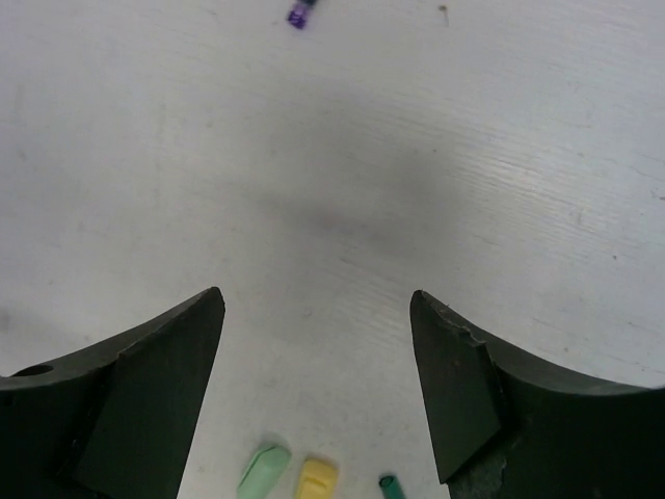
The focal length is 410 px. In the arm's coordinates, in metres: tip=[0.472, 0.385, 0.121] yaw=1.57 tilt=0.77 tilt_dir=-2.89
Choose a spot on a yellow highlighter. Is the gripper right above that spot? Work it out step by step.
Yellow highlighter: pixel (317, 482)
Going straight down, the gripper lands at: (360, 262)
Error right in the picture ~ -0.024 m
Error up in the picture ~ -0.141 m
Picture right, in the arm's axes = (cos(yaw), sin(yaw)) = (cos(1.57), sin(1.57)) = (0.001, 1.000)
Picture up, in the arm's axes = (-sin(yaw), cos(yaw)) = (-1.000, 0.001)
Move = error right * picture right + error up * picture up = -0.024 * (0.001, 1.000) + (-0.141) * (-1.000, 0.001) = (0.141, -0.024) m
Goal = tip + move = (0.472, 0.385) + (0.141, -0.024) = (0.613, 0.361) m
Distance to move = sqrt(0.141**2 + (-0.024)**2) = 0.143 m
Lined up (within 0.02 m)? 0.143 >= 0.02, so no
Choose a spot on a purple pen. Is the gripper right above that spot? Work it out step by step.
Purple pen: pixel (296, 18)
Going straight down, the gripper lands at: (360, 262)
Error right in the picture ~ -0.033 m
Error up in the picture ~ 0.131 m
Picture right, in the arm's axes = (cos(yaw), sin(yaw)) = (cos(1.57), sin(1.57)) = (0.001, 1.000)
Picture up, in the arm's axes = (-sin(yaw), cos(yaw)) = (-1.000, 0.001)
Move = error right * picture right + error up * picture up = -0.033 * (0.001, 1.000) + 0.131 * (-1.000, 0.001) = (-0.131, -0.033) m
Goal = tip + move = (0.472, 0.385) + (-0.131, -0.033) = (0.341, 0.352) m
Distance to move = sqrt((-0.131)**2 + (-0.033)**2) = 0.135 m
Lined up (within 0.02 m)? 0.135 >= 0.02, so no
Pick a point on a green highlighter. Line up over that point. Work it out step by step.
Green highlighter: pixel (268, 463)
Going straight down, the gripper lands at: (360, 262)
Error right in the picture ~ -0.060 m
Error up in the picture ~ -0.138 m
Picture right, in the arm's axes = (cos(yaw), sin(yaw)) = (cos(1.57), sin(1.57)) = (0.001, 1.000)
Picture up, in the arm's axes = (-sin(yaw), cos(yaw)) = (-1.000, 0.001)
Move = error right * picture right + error up * picture up = -0.060 * (0.001, 1.000) + (-0.138) * (-1.000, 0.001) = (0.138, -0.060) m
Goal = tip + move = (0.472, 0.385) + (0.138, -0.060) = (0.610, 0.325) m
Distance to move = sqrt(0.138**2 + (-0.060)**2) = 0.150 m
Already lined up (within 0.02 m)? 0.150 >= 0.02, so no
